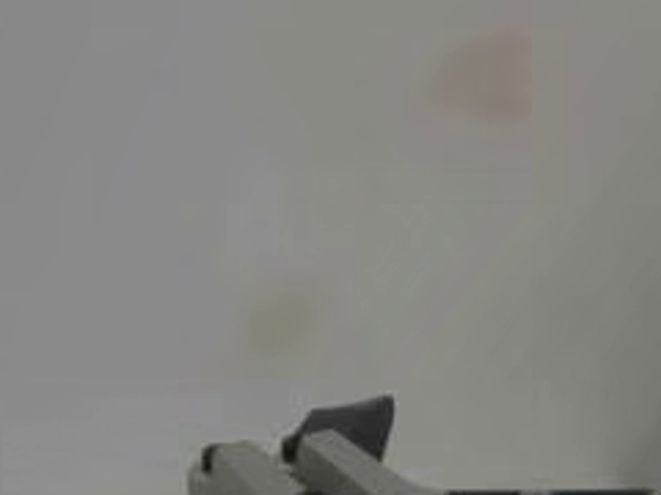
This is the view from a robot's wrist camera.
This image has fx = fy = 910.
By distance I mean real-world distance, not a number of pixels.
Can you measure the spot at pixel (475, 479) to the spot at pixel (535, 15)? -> 365 mm
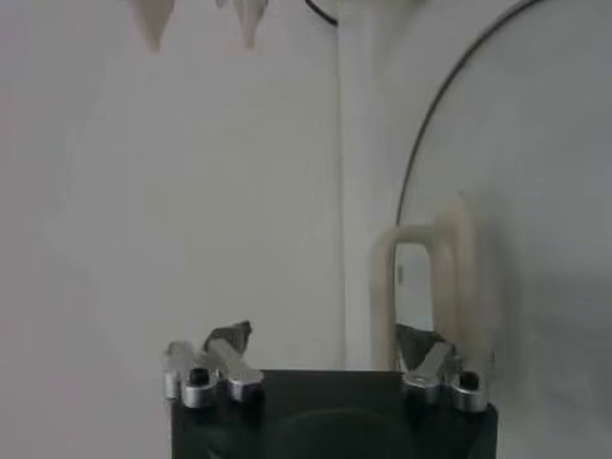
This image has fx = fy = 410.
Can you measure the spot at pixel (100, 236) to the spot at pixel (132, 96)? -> 174 mm
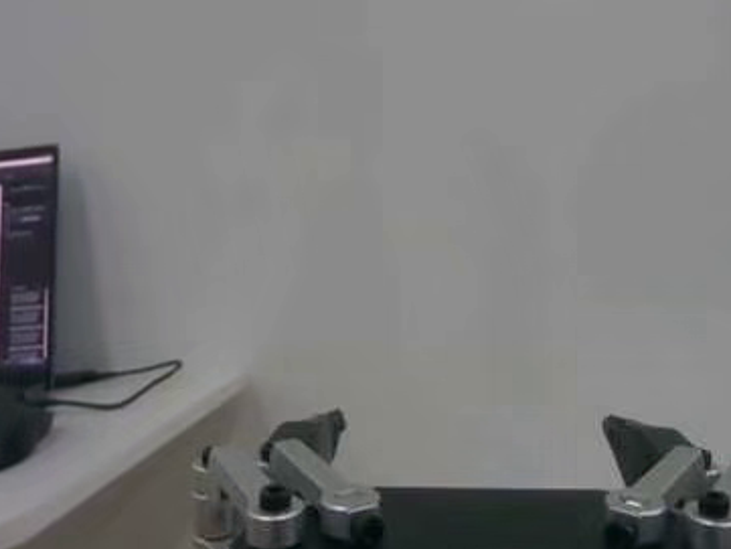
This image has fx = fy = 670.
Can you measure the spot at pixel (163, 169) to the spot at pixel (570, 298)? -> 445 mm
